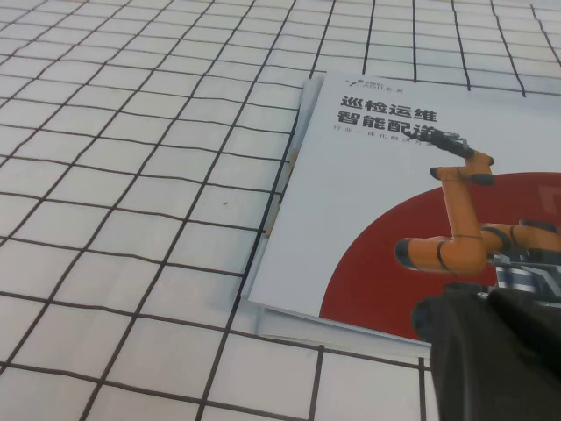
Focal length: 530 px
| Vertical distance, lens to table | 8 inches. |
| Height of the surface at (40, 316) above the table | 0 inches. |
